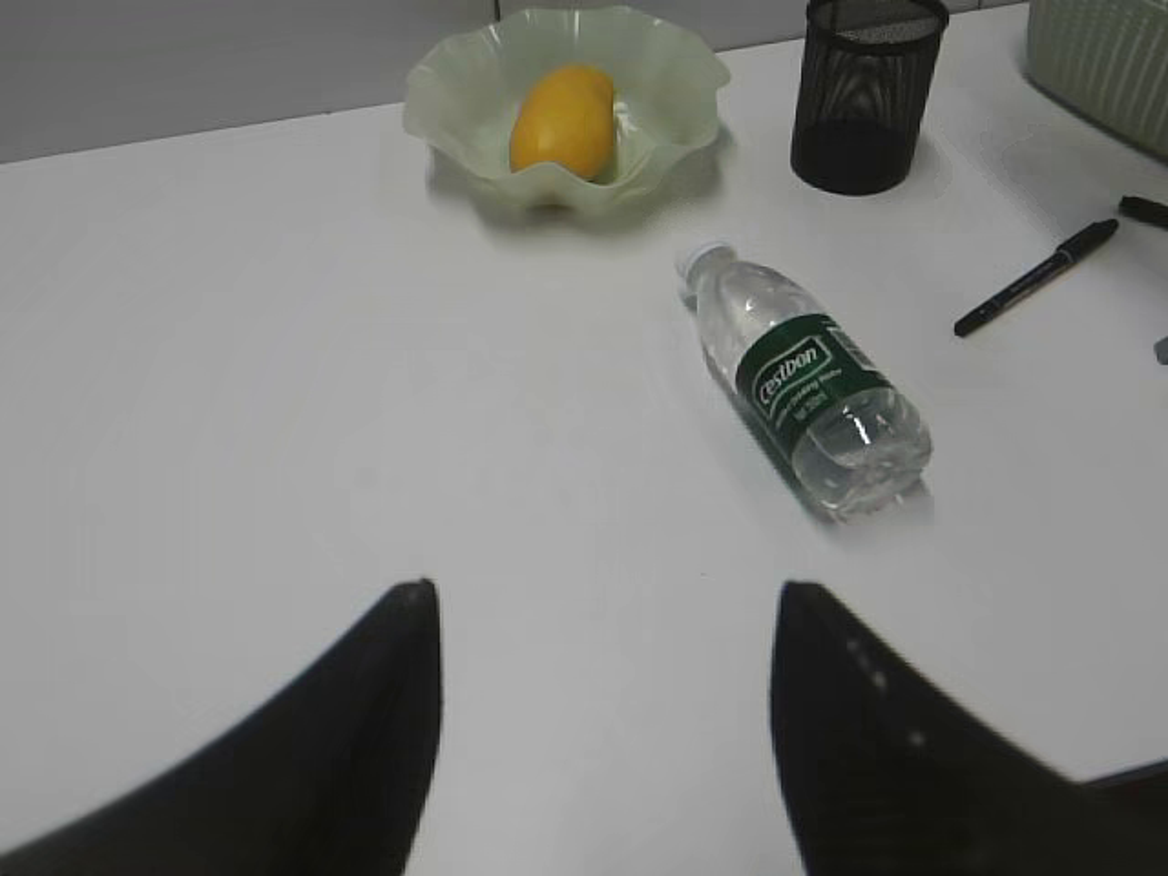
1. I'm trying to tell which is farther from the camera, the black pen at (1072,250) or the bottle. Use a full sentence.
In this photo, of the black pen at (1072,250) and the bottle, the more distant one is the black pen.
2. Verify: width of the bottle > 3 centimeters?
yes
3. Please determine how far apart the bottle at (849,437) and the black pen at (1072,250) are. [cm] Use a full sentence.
The bottle at (849,437) and the black pen at (1072,250) sit about 23.0 centimeters from each other.
